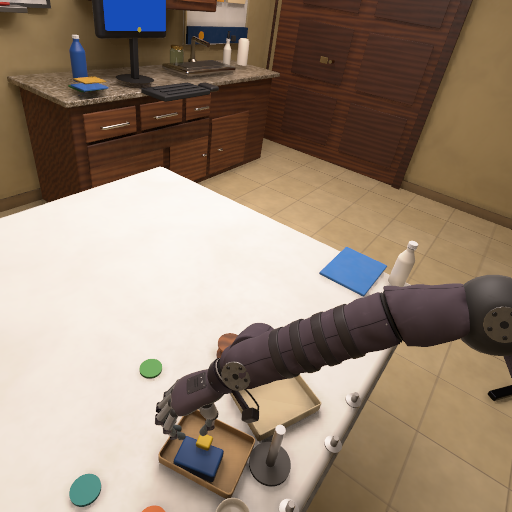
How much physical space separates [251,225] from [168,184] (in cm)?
49.3

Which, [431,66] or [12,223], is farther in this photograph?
[431,66]

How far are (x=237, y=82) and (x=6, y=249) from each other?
2620mm

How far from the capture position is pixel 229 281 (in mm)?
1299

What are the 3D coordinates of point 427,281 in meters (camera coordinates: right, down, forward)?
(1.253, 0.186, 2.788)

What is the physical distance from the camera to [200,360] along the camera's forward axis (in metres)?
1.018

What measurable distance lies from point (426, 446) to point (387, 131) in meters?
3.122

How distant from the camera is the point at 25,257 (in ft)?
4.123

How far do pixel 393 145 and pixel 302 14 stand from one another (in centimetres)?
165.6

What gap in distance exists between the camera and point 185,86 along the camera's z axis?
2.595 meters

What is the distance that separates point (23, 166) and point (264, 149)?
2593mm

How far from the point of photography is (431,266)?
2.959 meters

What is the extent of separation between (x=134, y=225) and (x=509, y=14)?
3.504m

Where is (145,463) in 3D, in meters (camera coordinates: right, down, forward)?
(-0.229, 0.430, 0.790)

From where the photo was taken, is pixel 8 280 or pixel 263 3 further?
pixel 263 3

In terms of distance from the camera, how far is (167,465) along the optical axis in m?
0.781

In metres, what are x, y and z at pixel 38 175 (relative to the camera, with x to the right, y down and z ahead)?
(-1.621, -0.600, 2.843)

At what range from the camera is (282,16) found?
408.9cm

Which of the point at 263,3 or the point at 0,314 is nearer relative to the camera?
the point at 0,314

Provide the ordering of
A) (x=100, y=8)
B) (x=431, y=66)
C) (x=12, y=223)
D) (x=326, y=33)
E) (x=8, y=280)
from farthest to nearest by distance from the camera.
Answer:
(x=326, y=33) > (x=431, y=66) > (x=100, y=8) > (x=12, y=223) > (x=8, y=280)

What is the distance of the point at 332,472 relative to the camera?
1.581 meters

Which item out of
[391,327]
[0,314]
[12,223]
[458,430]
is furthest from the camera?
[458,430]

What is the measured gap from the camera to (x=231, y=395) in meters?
0.938
